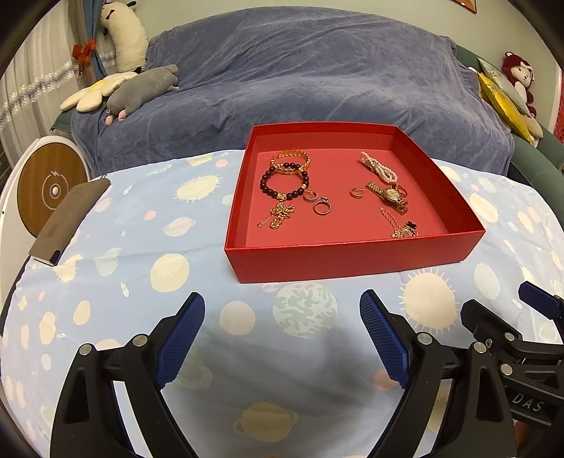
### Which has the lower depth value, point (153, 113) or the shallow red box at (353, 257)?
The closer one is the shallow red box at (353, 257).

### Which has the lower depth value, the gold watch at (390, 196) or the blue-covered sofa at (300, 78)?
The closer one is the gold watch.

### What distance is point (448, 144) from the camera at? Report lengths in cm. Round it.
Close to 63 cm.

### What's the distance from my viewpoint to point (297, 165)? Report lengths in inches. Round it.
Its depth is about 11 in.

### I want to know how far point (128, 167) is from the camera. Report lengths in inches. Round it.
30 in from the camera.

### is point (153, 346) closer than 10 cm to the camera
yes

